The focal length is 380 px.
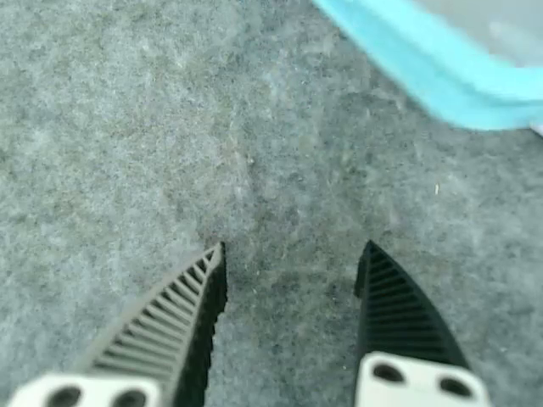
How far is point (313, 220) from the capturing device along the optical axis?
16.3cm

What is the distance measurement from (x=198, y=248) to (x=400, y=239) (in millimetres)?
84

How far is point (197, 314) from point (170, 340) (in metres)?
0.01

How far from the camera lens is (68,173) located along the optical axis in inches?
6.75

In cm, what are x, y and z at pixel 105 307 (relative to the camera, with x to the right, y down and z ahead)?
(-6.7, 4.1, 15.5)

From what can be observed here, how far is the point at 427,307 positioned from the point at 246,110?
0.12 meters

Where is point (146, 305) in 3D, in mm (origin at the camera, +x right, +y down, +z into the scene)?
(-32, 26, 100)

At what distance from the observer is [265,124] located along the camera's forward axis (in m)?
0.17

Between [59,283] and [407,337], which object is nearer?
[407,337]

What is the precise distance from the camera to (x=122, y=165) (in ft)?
0.56

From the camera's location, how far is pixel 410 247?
0.514 ft

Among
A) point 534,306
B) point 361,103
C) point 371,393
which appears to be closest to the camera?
point 371,393

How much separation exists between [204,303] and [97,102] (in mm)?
121

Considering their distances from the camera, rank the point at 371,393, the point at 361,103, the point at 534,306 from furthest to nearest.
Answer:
the point at 361,103, the point at 534,306, the point at 371,393

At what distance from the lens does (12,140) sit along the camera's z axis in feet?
0.57

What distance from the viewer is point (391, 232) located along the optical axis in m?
0.16

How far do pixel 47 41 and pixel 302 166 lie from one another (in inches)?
5.41

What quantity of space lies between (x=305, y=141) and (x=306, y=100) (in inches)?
0.77

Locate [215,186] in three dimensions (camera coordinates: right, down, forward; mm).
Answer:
(-24, -8, 166)

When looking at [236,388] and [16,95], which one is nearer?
[236,388]

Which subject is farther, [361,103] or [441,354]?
[361,103]

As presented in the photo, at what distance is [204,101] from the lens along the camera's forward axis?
0.18 metres

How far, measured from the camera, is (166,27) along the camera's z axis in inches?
7.23
